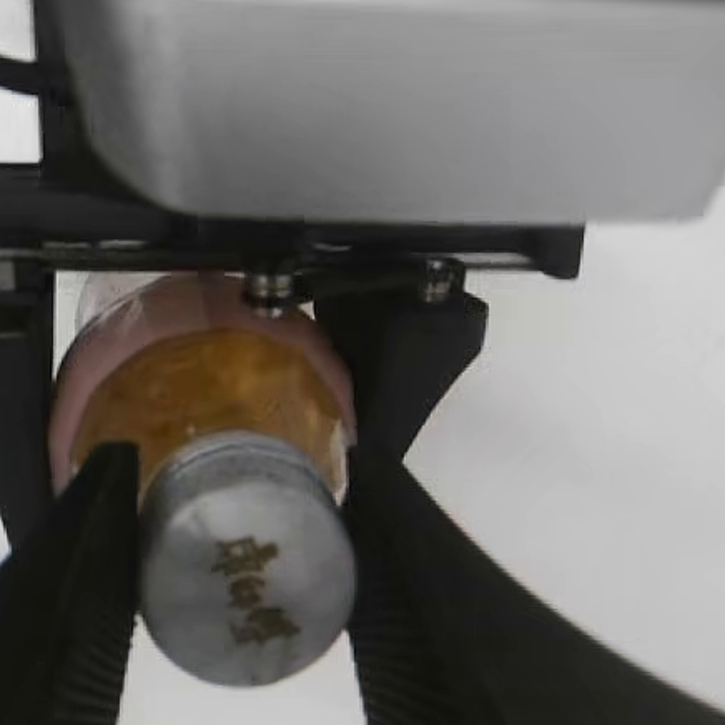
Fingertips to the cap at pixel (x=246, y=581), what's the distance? Estimated at 23 millimetres.
